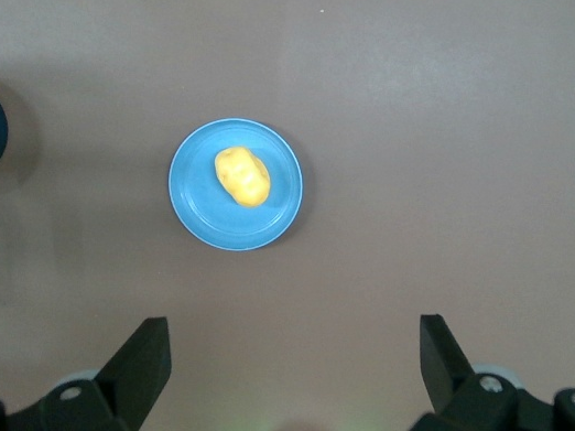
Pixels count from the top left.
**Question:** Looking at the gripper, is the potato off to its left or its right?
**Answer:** left

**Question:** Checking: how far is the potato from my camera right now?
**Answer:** 23.5 inches

